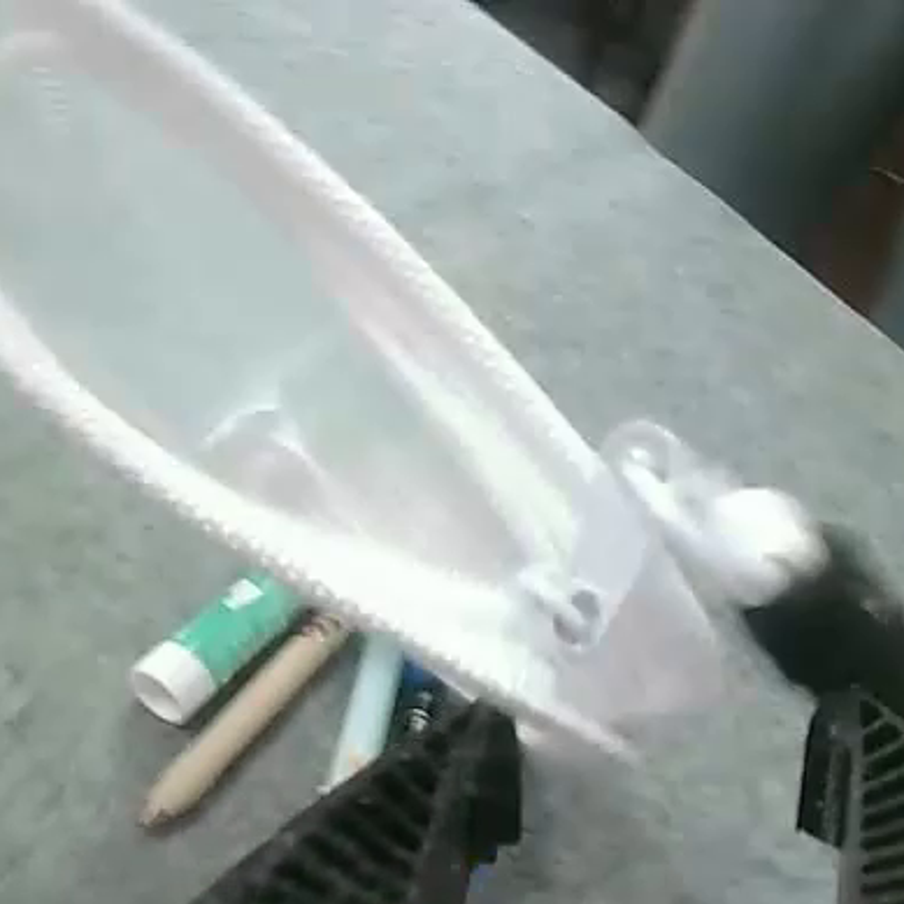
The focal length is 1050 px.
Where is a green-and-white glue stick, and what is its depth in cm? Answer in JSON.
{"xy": [203, 656], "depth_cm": 29.1}
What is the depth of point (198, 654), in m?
0.29
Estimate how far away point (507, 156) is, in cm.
49.4
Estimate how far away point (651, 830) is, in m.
0.32
